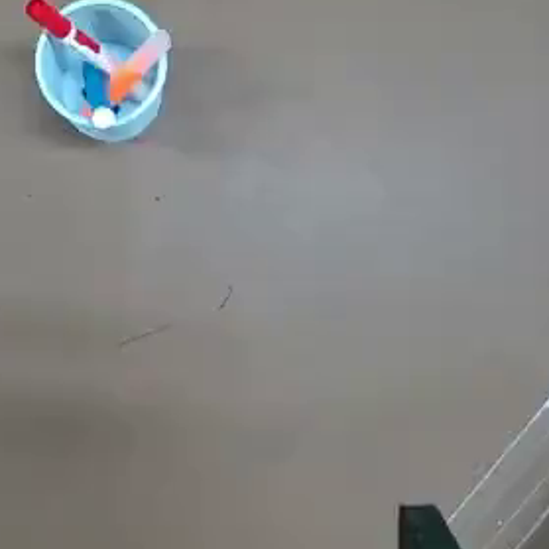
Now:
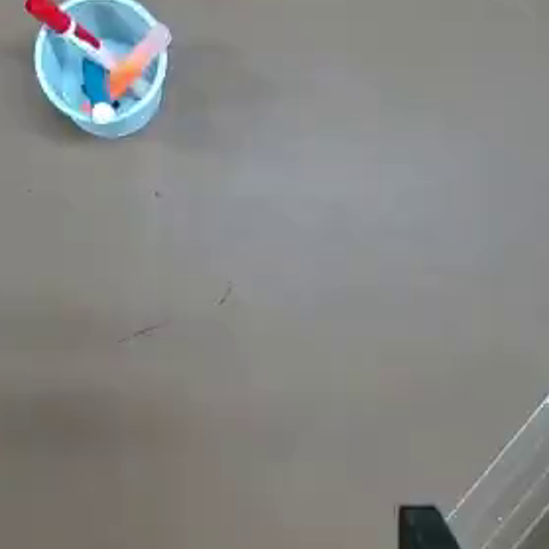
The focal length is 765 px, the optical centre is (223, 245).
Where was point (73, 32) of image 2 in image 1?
[74, 37]
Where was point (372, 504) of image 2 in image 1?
[372, 507]
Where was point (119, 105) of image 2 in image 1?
[119, 109]
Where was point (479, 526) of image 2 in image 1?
[480, 528]
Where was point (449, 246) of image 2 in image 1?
[449, 251]
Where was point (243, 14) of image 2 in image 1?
[242, 19]
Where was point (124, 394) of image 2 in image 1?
[125, 398]
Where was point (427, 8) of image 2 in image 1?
[427, 13]
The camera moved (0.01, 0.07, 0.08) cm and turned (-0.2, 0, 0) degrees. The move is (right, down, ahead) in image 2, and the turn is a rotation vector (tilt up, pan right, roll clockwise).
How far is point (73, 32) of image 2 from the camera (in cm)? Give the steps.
Same point in image 1: (74, 37)
Lens distortion: small
Without the rotation = (74, 37) rotated by (0.2, 0, 0) degrees = (74, 34)
Parallax in y = 34 - 32 = 2 px, too small to triangulate
Depth by eye ≈ 52.0 cm
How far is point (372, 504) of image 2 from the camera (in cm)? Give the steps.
Same point in image 1: (372, 507)
Lens distortion: small
Without the rotation = (372, 507) rotated by (0.2, 0, 0) degrees = (372, 504)
Parallax in x = 372 - 372 = 0 px, too small to triangulate
Depth by eye ≈ 62.8 cm
